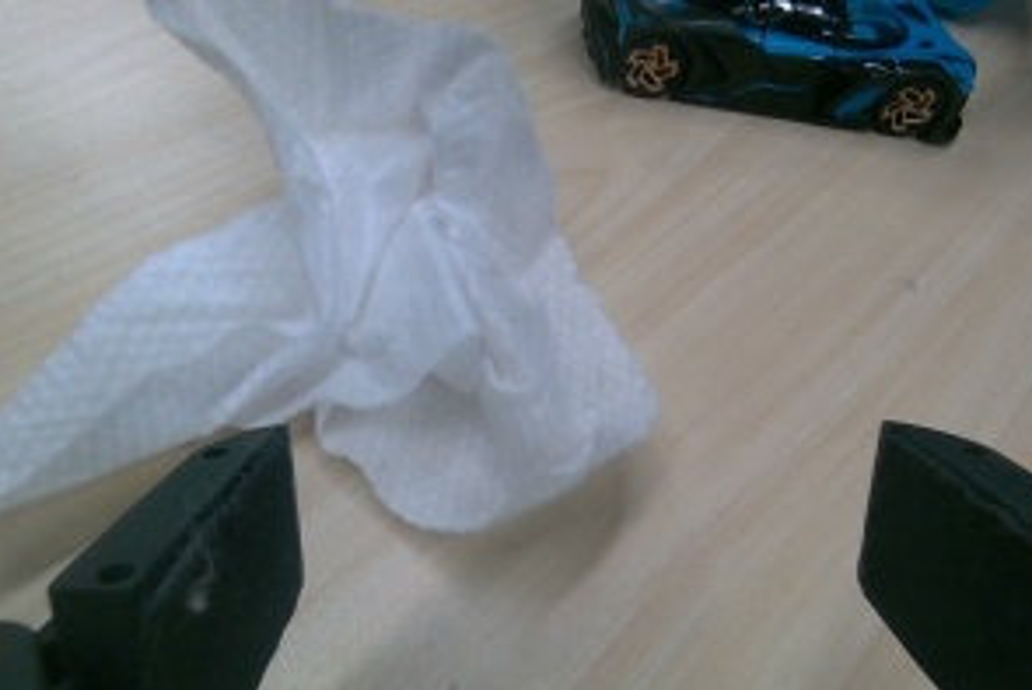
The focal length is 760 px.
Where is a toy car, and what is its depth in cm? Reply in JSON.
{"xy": [844, 61], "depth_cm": 24.3}
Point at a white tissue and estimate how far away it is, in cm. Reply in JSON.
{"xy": [379, 306], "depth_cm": 16.5}
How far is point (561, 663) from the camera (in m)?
0.145
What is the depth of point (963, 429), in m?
0.193
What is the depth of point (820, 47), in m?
0.243
